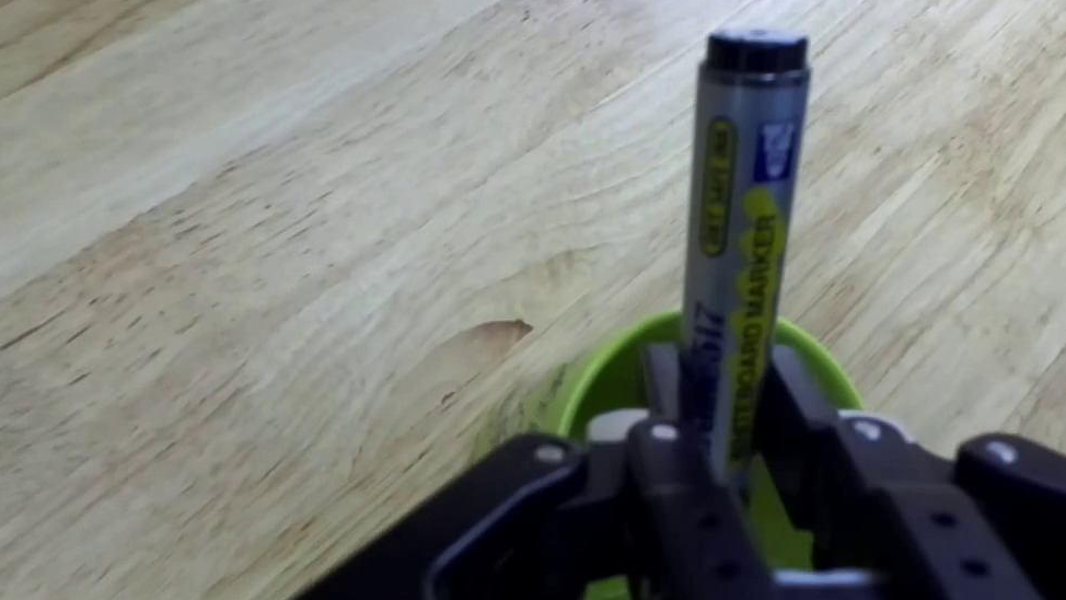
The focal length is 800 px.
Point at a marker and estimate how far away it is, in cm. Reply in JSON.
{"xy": [752, 82], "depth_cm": 12.7}
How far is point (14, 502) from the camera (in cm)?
21.9
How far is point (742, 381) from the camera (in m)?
0.153
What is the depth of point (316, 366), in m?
0.251
